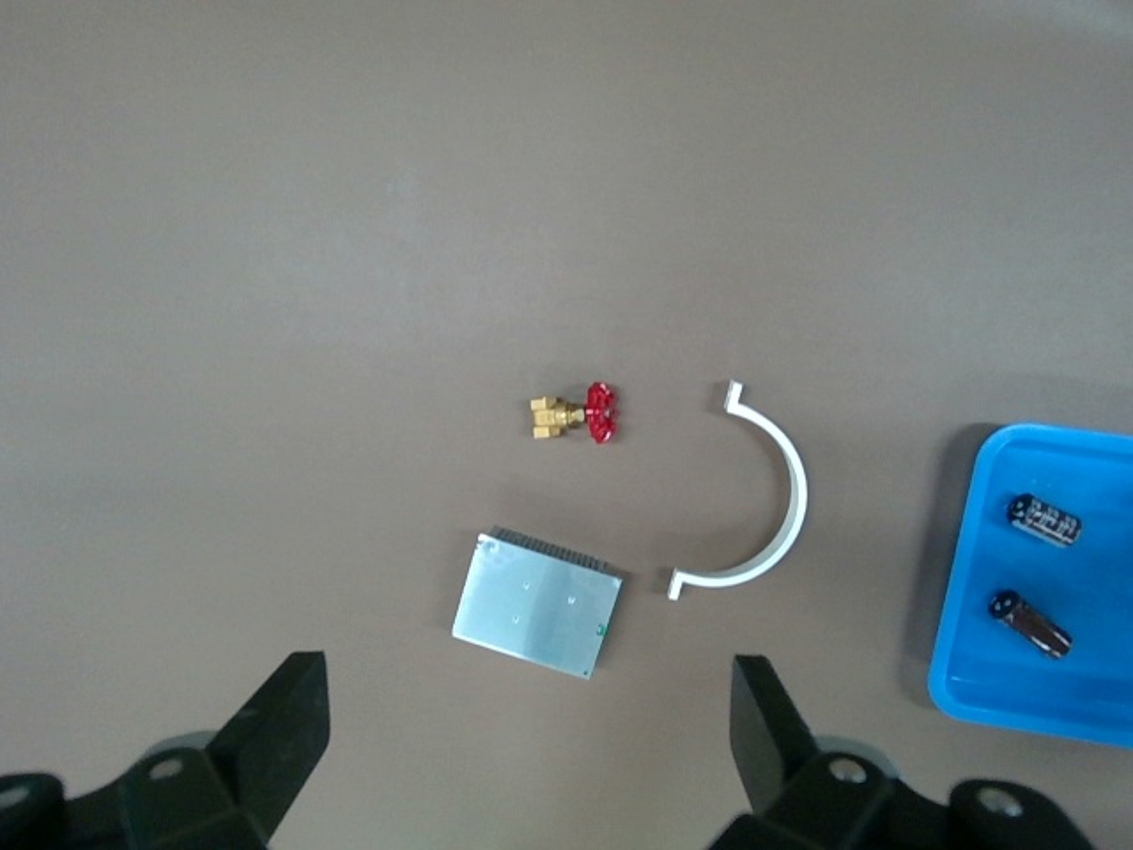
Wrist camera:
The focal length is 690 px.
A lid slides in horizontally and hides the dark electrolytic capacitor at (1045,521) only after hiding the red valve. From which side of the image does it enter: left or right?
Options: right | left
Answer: left
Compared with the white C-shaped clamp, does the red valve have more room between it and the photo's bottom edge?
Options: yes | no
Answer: yes
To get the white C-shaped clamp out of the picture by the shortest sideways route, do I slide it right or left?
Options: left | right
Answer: right
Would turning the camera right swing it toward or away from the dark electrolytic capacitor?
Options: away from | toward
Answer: toward
